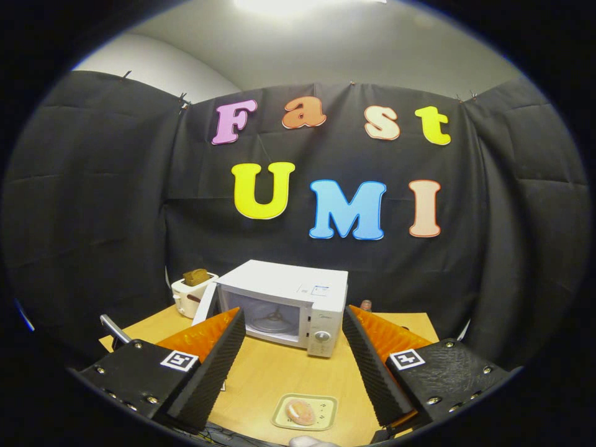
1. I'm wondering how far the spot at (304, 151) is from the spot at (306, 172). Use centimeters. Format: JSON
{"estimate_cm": 12.3}
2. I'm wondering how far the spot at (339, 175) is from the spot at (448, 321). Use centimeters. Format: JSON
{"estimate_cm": 104.3}
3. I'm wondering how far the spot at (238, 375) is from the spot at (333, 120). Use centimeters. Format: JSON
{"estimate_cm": 122.9}
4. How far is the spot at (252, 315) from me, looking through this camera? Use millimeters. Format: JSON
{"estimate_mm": 606}
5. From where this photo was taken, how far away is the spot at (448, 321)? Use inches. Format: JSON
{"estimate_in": 27.7}
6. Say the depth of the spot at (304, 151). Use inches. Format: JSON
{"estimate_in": 35.8}
